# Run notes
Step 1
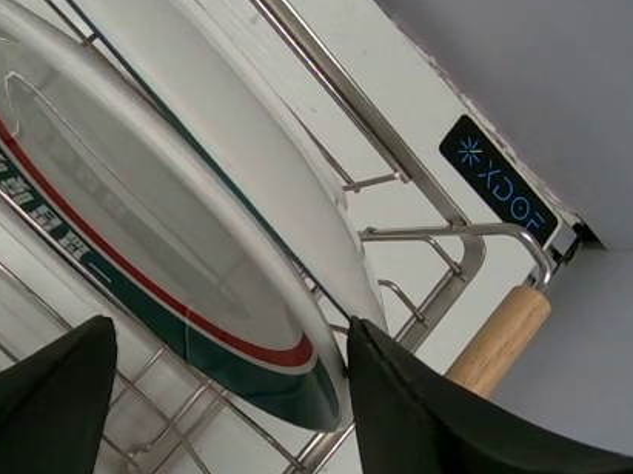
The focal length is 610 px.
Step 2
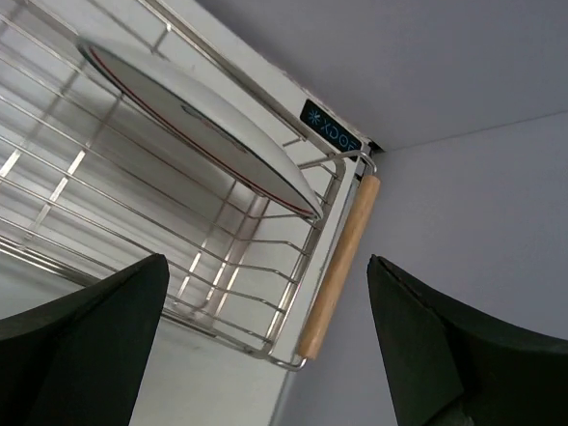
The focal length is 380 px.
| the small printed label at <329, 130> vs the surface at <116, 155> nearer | The surface at <116, 155>. |
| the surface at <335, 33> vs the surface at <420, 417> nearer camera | The surface at <420, 417>. |
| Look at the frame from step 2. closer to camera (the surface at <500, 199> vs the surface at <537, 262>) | The surface at <537, 262>. |
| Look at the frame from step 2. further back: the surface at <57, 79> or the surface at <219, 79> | The surface at <219, 79>. |
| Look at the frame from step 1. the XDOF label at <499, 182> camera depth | 0.43 m. |
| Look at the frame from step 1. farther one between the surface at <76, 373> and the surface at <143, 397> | The surface at <143, 397>. |
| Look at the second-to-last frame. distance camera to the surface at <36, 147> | 0.23 m. |
